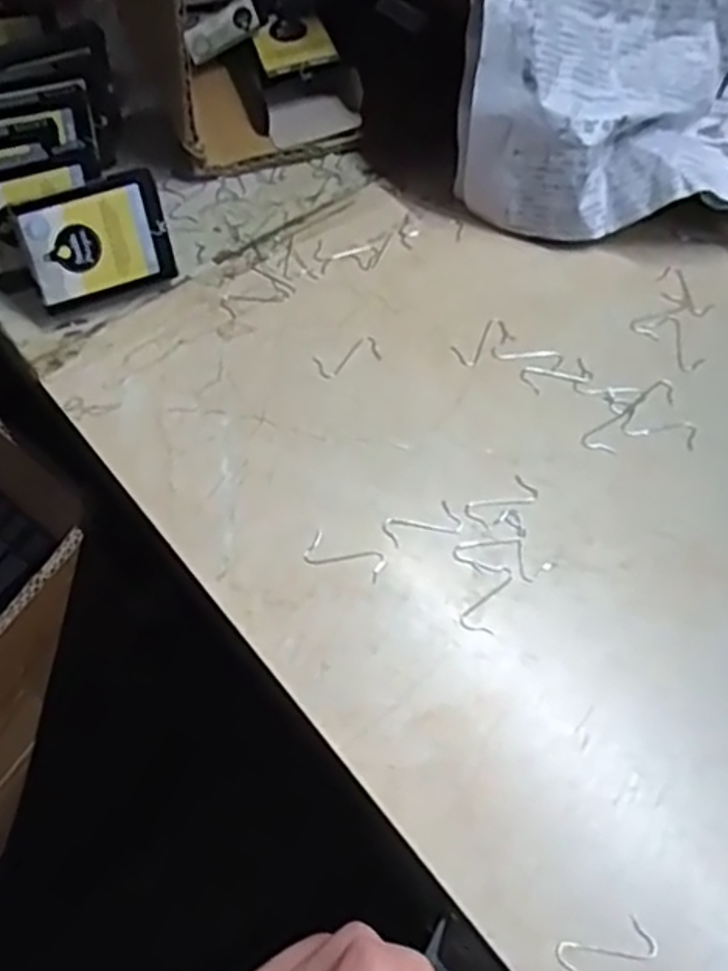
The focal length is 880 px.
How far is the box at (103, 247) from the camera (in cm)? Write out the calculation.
Edge pixels: (21, 251), (163, 213)
Real size ≈ 7.5 cm
Size in pixels = √((163 - 21)² + (251 - 213)²) = 147 px
Distance from the camera = focal length × real size / size in pixels = 880 × 7.5 / 147 = 44.9 cm
